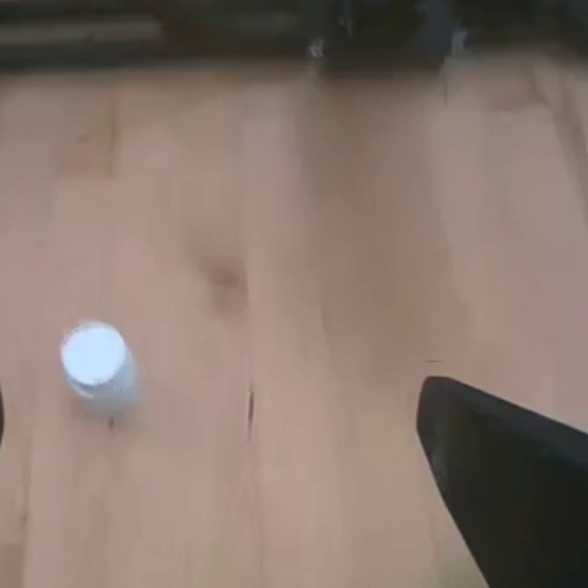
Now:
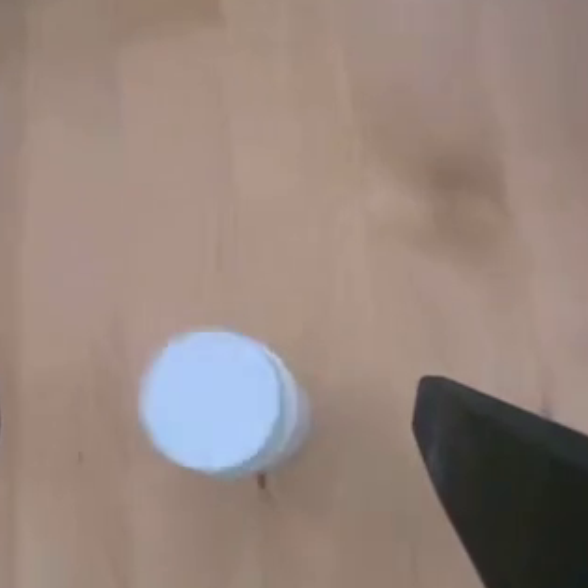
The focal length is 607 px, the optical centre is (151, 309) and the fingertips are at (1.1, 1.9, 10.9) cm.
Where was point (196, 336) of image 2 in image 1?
[94, 324]
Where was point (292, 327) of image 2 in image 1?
[136, 337]
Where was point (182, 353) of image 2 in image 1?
[86, 336]
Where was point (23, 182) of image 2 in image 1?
out of view
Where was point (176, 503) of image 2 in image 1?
[62, 434]
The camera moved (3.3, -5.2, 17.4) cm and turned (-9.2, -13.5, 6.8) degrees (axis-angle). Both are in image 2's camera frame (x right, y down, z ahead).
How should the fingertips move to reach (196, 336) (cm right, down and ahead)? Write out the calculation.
Same point in image 1: (94, 324)
Lens distortion: small
With the camera's turn undone = (94, 324) rotated by (9.2, 13.5, -6.8) degrees = (234, 224)
Parallax in y = 224 - 336 = -112 px
Pixels from centre = 224 - 309 = -85 px
Depth = (focal length * move down - pixels from centre * move ahead) / parallax = (607 * (-5.2) - (-85) * 17.4) / (-112) = (-3156.4 - (-1479)) / (-112) = -1677.4 / (-112) = 15.0 cm
Right of the camera = (x - centre x) * depth / focal length = (196 - 151) * 15.0 / 607 = 1.1 cm
Down from the camera = (y - centre y) * depth / focal length = (336 - 309) * 15.0 / 607 = 0.7 cm
Offset = (right, down, depth) - fingertips = (1.1, 0.7, 15.0) - (1.1, 1.9, 10.9) = (0.0, -1.2, 4.1) cm
Between the fingers? no
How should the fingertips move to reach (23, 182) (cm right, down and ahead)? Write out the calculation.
Same point in image 1: out of view, so can't triangulate
Depth by eye: about 27.1 cm
Right of the camera = (x - centre x) * depth / focal length = (23 - 151) * 27.1 / 607 = -5.7 cm
Down from the camera = (y - centre y) * depth / focal length = (182 - 309) * 27.1 / 607 = -5.7 cm
Offset = (right, down, depth) - fingertips = (-5.7, -5.7, 27.1) - (1.1, 1.9, 10.9) = (-6.8, -7.6, 16.2) cm
Between the fingers? no
